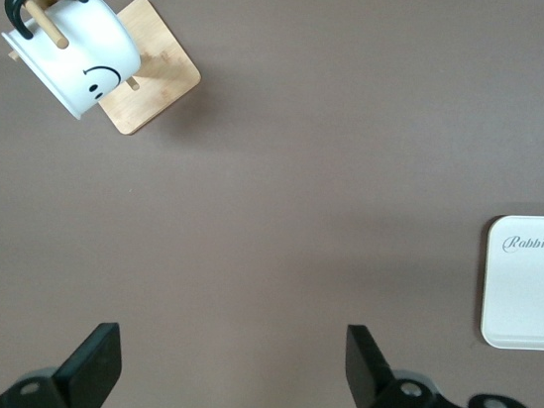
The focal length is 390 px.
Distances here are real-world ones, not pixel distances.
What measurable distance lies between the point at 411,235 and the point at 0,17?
762 millimetres

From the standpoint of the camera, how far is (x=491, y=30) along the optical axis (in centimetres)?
60.4

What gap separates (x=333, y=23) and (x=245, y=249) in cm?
38.9

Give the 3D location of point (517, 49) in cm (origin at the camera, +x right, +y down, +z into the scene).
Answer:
(38.4, -24.3, 60.7)

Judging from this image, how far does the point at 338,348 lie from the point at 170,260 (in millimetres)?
320

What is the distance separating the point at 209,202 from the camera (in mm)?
633

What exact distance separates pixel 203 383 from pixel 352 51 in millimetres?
610

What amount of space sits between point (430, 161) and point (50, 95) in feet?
2.075

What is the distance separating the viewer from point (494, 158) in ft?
2.048

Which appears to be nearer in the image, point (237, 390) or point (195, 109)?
point (195, 109)

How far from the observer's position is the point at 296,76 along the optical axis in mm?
613

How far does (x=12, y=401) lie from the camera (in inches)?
3.89

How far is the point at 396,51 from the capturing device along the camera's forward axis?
60.8 centimetres

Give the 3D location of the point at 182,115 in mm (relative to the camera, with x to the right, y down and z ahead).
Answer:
(-145, -144, 619)

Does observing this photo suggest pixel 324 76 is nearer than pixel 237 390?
Yes

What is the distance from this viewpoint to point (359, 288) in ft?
2.120

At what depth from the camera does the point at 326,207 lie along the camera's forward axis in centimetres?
63.3

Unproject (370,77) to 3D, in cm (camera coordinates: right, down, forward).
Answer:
(15.6, -20.1, 61.2)

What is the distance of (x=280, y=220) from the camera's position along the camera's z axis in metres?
0.636

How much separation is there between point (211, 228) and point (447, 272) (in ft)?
1.302
